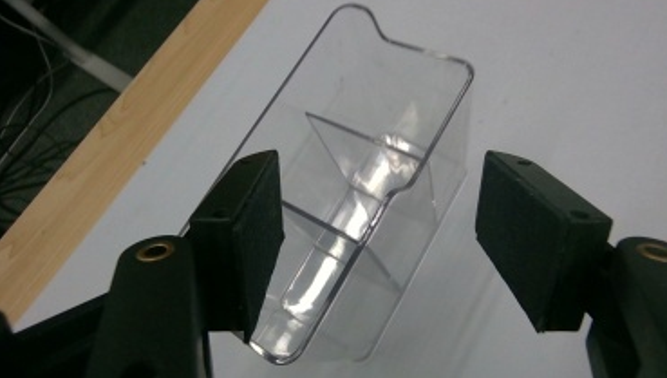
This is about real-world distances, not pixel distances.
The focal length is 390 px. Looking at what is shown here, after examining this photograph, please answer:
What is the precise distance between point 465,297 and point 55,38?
5.774ft

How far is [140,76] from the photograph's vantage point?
0.388 m

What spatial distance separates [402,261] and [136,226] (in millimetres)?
205

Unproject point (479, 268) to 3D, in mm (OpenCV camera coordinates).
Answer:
(80, 44, 210)

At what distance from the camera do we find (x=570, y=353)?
182 millimetres

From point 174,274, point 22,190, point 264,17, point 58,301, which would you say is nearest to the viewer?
point 174,274

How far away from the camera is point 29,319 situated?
294 millimetres

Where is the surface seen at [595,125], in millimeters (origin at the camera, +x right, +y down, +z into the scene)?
(152, -37, 220)

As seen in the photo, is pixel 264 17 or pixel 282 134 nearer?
pixel 282 134

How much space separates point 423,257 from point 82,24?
2.056m

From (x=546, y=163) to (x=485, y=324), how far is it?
0.098 m

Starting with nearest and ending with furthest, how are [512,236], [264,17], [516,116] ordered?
[512,236] → [516,116] → [264,17]

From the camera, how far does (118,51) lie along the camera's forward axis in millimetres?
1603

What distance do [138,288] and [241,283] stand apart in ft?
0.063

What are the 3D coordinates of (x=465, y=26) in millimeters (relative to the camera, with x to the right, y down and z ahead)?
(94, -115, 275)

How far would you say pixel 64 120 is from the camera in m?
1.693

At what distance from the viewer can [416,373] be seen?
200mm

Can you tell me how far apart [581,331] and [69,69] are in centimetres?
212.2

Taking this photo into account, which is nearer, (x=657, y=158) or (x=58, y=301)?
(x=657, y=158)

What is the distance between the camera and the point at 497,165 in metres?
0.098

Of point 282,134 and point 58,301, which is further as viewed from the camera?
point 58,301

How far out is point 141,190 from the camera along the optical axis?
307mm

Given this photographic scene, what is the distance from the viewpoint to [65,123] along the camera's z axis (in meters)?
1.681
